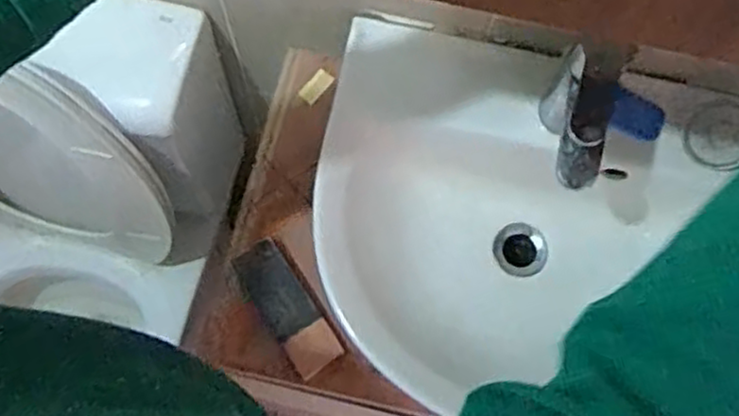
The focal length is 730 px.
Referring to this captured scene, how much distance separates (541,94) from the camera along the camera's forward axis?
0.755 m

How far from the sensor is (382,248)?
86.8cm

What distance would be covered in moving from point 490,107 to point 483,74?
0.036 meters

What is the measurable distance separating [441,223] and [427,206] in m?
0.027

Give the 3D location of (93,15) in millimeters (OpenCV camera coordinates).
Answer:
(-307, -214, 806)

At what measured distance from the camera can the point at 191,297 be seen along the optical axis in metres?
1.096

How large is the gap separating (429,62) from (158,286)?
58.1 cm

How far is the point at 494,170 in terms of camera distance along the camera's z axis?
85.6cm

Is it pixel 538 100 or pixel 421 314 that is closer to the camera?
pixel 538 100

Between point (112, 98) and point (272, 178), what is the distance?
0.200 m

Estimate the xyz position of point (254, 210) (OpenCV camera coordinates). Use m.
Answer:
(-0.132, 0.003, 0.832)

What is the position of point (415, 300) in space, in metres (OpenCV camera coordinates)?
(0.053, 0.107, 0.840)

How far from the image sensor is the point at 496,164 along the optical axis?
0.856 m

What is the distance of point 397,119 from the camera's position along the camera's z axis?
29.74 inches

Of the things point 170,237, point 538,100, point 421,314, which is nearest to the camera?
point 538,100

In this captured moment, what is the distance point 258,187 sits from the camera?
842 mm

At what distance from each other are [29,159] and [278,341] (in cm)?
54.4

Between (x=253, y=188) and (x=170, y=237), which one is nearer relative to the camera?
(x=253, y=188)

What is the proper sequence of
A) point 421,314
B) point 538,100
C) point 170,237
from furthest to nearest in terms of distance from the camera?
point 170,237, point 421,314, point 538,100

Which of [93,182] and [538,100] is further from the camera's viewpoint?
[93,182]

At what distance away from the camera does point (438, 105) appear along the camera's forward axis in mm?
755

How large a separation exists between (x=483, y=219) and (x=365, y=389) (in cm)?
24.9

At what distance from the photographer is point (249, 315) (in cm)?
76.9
